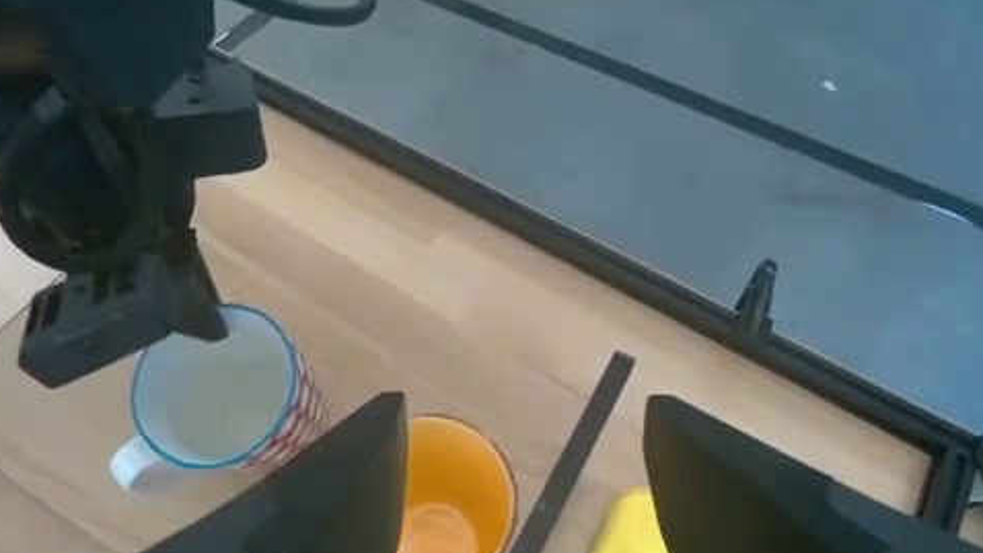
**For someone facing the camera, would it be right to tell them the orange-inside mug at 459,521 is on their left compared to the white mug at 225,395?**
yes

**If the robot finishes with the white mug at 225,395 and moves on to the orange-inside mug at 459,521, is its sideways motion in the image to the right or left?**
right

